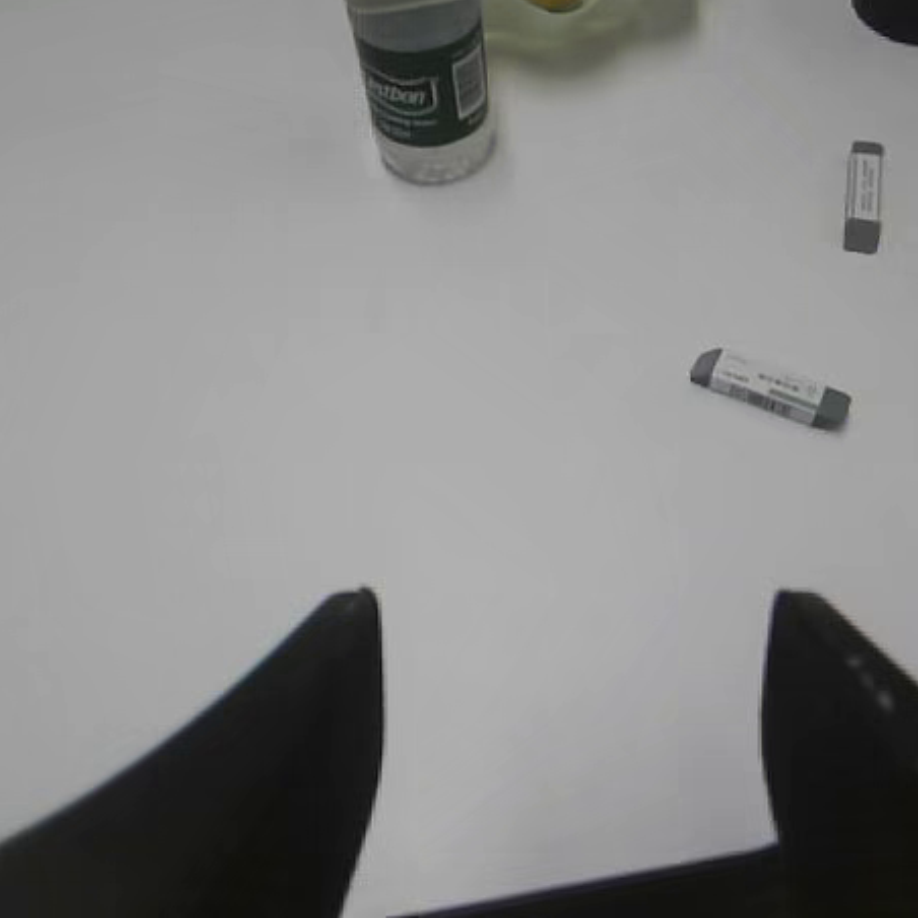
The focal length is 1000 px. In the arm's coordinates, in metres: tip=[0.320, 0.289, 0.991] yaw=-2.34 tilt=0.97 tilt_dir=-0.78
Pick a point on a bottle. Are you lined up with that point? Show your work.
Bottle: at (417, 66)
Going straight down, the gripper lands: below the picture
Error right in the picture ≈ -0.061 m
Error up in the picture ≈ 0.326 m
Picture right, in the arm's axes = (cos(yaw), sin(yaw)) = (cos(-2.34), sin(-2.34)) = (-0.696, -0.718)
Picture up, in the arm's axes = (-sin(yaw), cos(yaw)) = (0.718, -0.696)
Move = error right × picture right + error up × picture up = -0.061 × (-0.696, -0.718) + 0.326 × (0.718, -0.696) = (0.277, -0.183) m
Target = tip + move = (0.320, 0.289) + (0.277, -0.183) = (0.597, 0.106) m
Distance to move = √(0.277² + (-0.183)²) = 0.332 m
Lined up (within 0.02 m)? 0.332 ≥ 0.02, so no
